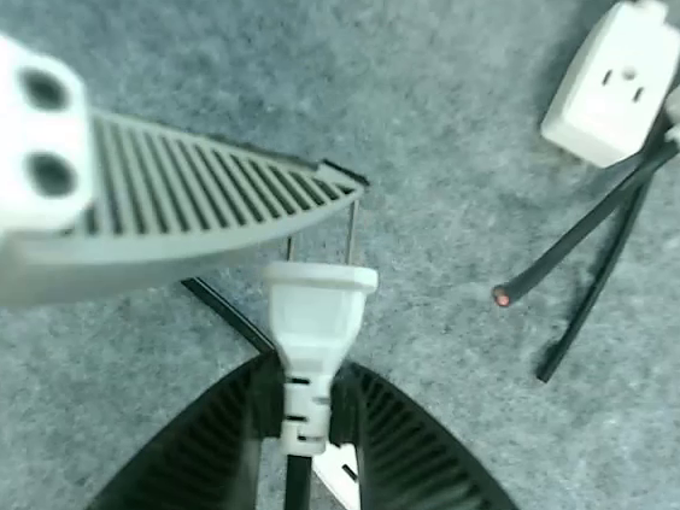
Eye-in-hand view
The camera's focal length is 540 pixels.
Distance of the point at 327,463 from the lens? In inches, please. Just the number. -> 6.8
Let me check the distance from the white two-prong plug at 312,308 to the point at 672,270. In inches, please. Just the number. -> 6.1
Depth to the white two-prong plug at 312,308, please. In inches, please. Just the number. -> 4.4
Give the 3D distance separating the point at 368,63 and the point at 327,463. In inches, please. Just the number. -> 5.5
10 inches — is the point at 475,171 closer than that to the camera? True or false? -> true
